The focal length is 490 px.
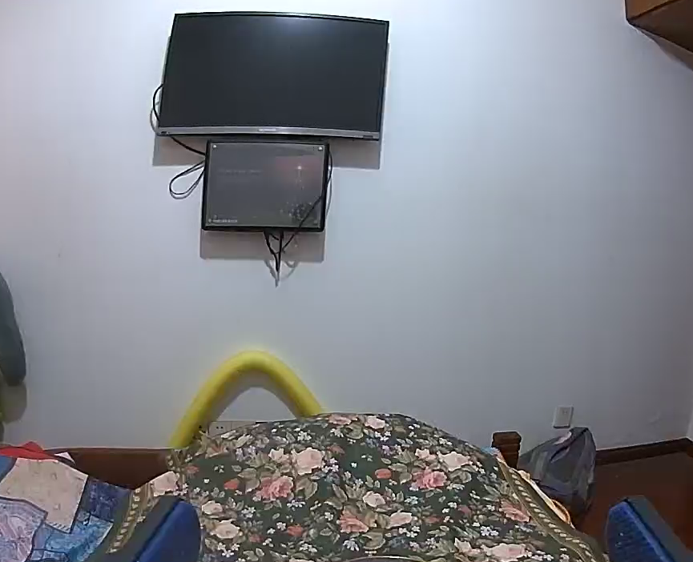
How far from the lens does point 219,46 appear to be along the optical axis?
4.810ft

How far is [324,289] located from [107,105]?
1019 millimetres

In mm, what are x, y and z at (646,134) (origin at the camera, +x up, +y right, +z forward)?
(688, 1257, 1790)

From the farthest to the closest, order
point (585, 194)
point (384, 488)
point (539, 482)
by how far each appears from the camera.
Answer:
point (585, 194) > point (539, 482) > point (384, 488)

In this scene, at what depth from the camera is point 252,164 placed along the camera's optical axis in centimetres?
151.9

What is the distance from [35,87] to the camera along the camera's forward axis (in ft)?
4.741

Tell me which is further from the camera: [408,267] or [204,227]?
[408,267]

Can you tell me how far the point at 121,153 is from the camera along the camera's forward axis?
5.005ft

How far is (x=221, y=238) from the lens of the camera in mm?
1606

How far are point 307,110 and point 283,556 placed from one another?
4.355ft

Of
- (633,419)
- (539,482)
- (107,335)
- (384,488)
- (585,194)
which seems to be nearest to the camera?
(384,488)

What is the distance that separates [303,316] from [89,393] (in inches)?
32.85

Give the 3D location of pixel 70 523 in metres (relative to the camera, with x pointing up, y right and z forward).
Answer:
(-0.467, -0.593, 0.818)

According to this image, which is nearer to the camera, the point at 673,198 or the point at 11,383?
the point at 11,383

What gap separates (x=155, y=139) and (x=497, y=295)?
52.84 inches

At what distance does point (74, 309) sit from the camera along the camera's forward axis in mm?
1542

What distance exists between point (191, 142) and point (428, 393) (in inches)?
48.43

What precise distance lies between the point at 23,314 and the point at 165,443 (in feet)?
2.351

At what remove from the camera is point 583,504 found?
4.723ft

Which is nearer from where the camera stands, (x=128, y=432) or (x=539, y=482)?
(x=539, y=482)

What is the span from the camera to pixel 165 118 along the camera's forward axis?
147.0 cm

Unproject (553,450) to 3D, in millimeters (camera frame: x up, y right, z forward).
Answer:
(-593, 735, 1572)

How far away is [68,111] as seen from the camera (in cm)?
147.8
